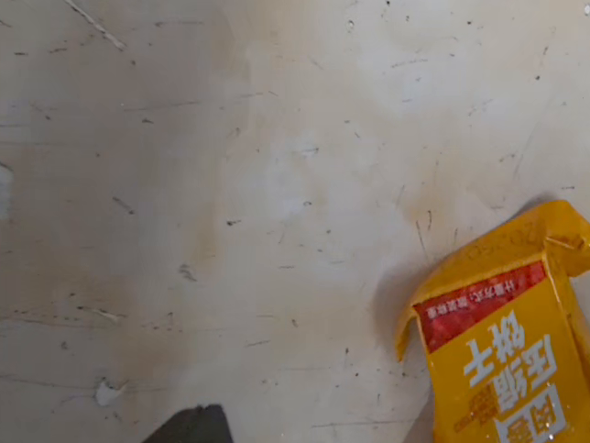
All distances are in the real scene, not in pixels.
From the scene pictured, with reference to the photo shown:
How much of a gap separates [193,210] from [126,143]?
2.2cm

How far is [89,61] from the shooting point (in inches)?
6.52

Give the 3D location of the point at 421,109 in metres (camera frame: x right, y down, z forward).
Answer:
(0.029, -0.024, 0.143)

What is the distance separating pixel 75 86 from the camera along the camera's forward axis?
0.168 metres

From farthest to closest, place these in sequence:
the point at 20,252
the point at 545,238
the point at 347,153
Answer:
the point at 20,252
the point at 347,153
the point at 545,238

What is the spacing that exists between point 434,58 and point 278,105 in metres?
0.039

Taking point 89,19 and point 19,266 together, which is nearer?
point 89,19

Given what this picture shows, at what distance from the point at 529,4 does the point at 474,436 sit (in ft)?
0.295

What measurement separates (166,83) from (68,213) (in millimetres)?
39

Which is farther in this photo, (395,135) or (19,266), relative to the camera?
(19,266)

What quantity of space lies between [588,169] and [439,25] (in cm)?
4.8

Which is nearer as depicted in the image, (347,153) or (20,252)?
(347,153)

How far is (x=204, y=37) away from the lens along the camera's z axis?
155 millimetres

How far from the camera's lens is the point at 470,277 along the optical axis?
131mm

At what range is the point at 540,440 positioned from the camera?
0.429ft

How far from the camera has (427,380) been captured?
0.521ft

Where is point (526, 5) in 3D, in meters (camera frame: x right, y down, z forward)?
(0.052, -0.046, 0.129)

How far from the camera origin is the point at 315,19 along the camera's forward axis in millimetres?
146

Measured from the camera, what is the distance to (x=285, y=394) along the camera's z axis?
0.172m

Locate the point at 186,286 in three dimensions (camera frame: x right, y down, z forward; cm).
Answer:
(-2.4, 1.3, 17.3)

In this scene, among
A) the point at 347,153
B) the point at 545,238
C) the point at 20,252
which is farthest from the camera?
the point at 20,252

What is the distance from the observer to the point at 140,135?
0.545ft

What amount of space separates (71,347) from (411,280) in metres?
0.087
